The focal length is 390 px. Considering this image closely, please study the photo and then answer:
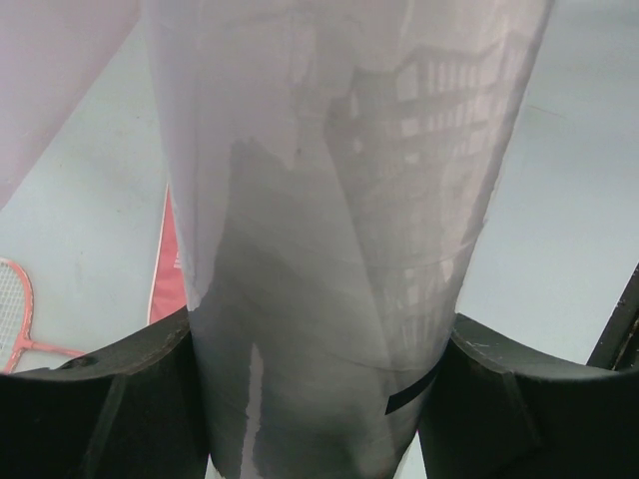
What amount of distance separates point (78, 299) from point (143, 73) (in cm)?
32.3

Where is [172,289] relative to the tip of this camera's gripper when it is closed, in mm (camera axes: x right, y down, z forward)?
(-153, 31, 249)

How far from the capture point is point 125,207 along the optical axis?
478 millimetres

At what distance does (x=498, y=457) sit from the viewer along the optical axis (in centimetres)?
7.0

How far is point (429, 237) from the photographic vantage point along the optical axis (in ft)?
0.208

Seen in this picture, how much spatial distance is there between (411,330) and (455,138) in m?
0.037

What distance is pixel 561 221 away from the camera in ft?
1.021

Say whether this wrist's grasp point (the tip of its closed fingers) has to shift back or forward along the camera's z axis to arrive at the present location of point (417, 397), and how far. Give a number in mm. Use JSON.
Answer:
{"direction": "back", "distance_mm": 60}

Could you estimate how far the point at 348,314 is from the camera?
6.7 cm

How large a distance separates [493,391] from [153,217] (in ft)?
1.497

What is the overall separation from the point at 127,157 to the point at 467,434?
21.01 inches

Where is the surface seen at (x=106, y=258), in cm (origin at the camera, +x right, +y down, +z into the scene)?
(-25.8, 1.9, 46.2)

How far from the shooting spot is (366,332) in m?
0.070

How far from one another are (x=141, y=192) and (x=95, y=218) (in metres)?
0.074

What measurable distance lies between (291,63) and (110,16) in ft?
2.228

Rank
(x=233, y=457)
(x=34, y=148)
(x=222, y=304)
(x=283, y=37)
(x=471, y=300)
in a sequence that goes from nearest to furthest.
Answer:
(x=283, y=37) → (x=222, y=304) → (x=233, y=457) → (x=471, y=300) → (x=34, y=148)

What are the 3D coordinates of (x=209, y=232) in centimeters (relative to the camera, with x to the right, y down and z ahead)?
(-1.9, -0.2, 6.7)

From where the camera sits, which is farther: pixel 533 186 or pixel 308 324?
pixel 533 186

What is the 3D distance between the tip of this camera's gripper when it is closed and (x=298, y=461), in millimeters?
70

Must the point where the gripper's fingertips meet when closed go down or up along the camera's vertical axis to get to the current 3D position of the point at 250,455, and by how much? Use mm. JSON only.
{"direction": "down", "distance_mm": 33}

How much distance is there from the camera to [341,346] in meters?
0.071

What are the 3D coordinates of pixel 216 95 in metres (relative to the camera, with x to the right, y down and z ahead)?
(-0.015, -0.021, 0.055)

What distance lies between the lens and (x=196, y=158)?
0.061 meters

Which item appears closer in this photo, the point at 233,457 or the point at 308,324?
the point at 308,324

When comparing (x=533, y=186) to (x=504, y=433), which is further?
(x=533, y=186)

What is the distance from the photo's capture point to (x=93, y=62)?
57.7 centimetres

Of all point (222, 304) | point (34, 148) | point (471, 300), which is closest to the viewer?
point (222, 304)
